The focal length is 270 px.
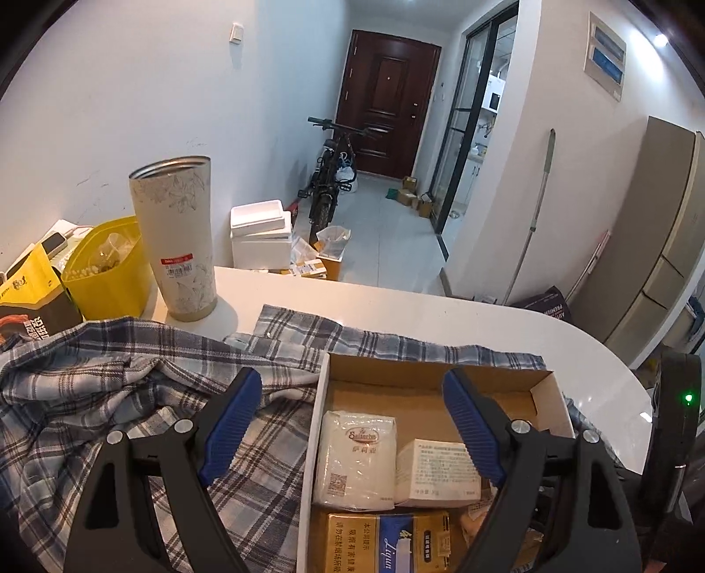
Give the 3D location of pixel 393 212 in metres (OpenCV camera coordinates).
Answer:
(0.418, -0.864, 2.651)

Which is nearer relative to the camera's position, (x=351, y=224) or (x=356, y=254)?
(x=356, y=254)

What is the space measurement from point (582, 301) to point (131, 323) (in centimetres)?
210.8

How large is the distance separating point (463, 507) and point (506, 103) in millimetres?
1620

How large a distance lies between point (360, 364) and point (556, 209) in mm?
1520

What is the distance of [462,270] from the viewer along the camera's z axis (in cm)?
148.0

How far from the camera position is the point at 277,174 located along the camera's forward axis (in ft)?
5.583

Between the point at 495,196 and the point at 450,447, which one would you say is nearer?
the point at 450,447

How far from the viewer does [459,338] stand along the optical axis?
32.5 cm

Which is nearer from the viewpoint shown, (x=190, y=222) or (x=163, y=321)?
(x=190, y=222)

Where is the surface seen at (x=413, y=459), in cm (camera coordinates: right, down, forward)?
(3.9, 10.2, 14.7)

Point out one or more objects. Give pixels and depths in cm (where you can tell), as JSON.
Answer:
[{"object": "yellow-black snack box", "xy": [31, 299]}, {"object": "gold Liqun cigarette carton", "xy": [387, 546]}, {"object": "plaid shirt", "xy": [110, 396]}, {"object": "white Salsorbo pack", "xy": [357, 458], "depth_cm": 16.6}, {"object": "bicycle", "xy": [330, 176], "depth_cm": 208.9}, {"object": "yellow bag", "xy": [110, 269]}]

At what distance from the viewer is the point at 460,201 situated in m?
2.467

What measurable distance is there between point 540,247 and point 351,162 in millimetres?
2144

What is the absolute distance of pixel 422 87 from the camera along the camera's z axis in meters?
2.759

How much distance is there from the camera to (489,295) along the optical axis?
150.1 cm

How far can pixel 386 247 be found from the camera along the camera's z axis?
205.5cm

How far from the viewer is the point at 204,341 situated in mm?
211
